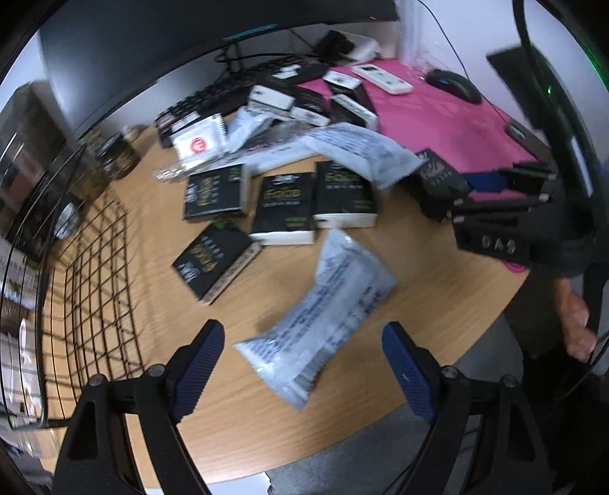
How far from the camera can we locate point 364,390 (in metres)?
0.133

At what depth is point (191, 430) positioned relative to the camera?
0.129 m

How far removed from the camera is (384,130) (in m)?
0.234

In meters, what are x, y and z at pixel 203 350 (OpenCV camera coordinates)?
(-0.043, 0.038, 0.083)

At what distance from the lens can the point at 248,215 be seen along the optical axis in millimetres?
197

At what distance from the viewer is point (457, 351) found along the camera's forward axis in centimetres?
13.3

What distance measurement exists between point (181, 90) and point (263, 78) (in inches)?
10.97

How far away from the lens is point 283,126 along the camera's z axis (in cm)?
22.3

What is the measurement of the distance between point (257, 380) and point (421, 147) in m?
0.272

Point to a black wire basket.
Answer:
[88,289]

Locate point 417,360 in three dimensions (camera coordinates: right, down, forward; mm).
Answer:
(41, 38, 75)

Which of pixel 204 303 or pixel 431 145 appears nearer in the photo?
pixel 204 303

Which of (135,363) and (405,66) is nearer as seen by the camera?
(135,363)

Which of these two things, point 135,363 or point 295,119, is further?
point 295,119

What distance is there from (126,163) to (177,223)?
18.2 centimetres

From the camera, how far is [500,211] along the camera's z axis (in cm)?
9.8

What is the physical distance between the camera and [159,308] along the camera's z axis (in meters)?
0.177

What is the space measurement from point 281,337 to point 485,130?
1.186ft
